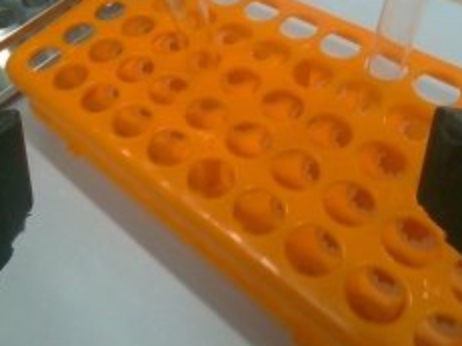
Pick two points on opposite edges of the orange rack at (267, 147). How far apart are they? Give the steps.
True span ≈ 12.8 cm
Edge pixels: (247, 291), (357, 27)
Apparent span = √((357 − 247)² + (291 − 27)²) = 286 px
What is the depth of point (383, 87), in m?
0.181
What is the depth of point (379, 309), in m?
0.132
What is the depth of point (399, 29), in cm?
16.6
